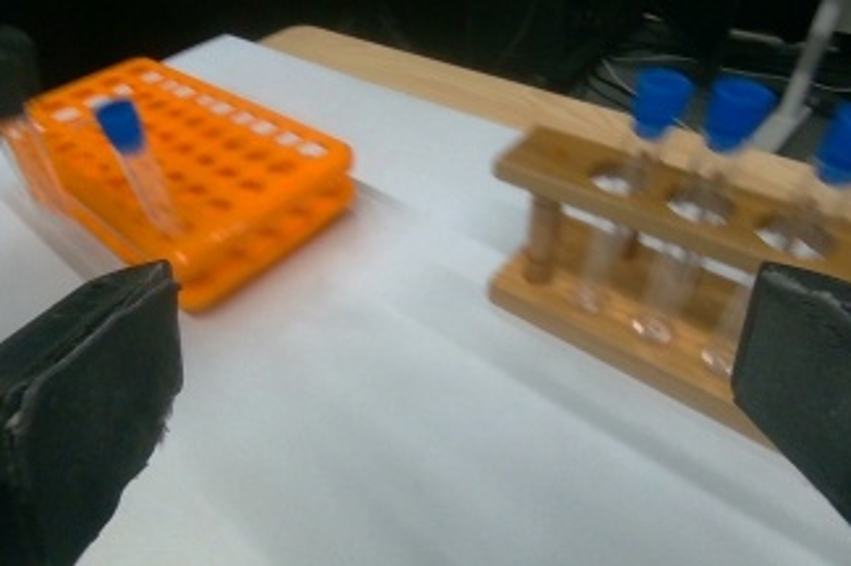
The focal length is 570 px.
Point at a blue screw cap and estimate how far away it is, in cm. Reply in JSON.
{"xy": [742, 100], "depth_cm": 17.3}
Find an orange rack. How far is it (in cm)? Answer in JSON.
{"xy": [252, 169], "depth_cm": 31.2}
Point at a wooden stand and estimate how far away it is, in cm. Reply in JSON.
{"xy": [553, 161], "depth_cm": 22.6}
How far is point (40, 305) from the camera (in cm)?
31.6
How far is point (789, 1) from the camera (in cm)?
172.3
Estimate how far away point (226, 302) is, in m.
0.305
